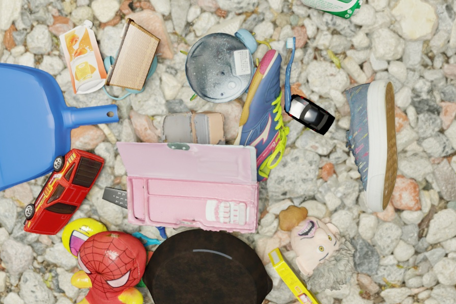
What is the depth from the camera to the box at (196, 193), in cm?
79.4
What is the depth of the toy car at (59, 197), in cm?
86.9
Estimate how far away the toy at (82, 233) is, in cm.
91.3
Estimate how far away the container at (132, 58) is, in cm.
78.4
